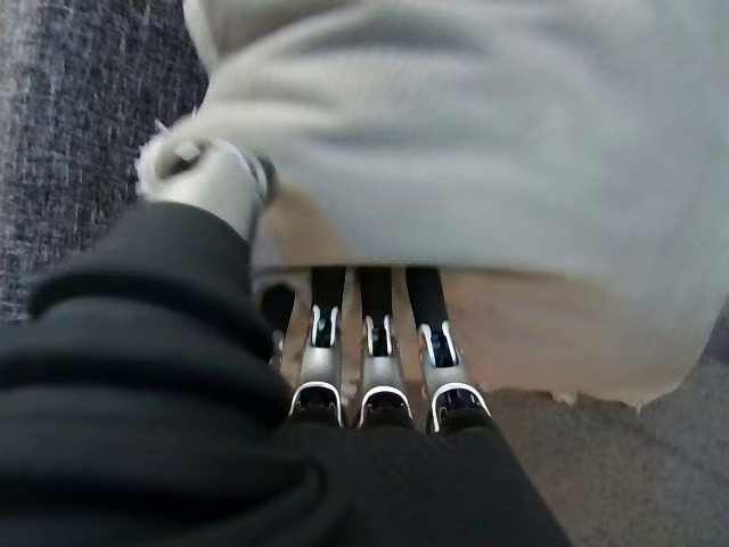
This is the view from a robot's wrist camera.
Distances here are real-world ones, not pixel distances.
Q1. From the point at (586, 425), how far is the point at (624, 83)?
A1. 33.0 cm.

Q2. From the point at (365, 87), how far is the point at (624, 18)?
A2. 10.3 cm.

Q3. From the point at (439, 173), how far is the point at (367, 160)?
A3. 3.0 cm.

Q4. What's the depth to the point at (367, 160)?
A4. 13.1 cm.

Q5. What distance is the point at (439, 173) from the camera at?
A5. 13.8 cm.

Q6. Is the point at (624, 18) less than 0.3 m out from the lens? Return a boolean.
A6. True

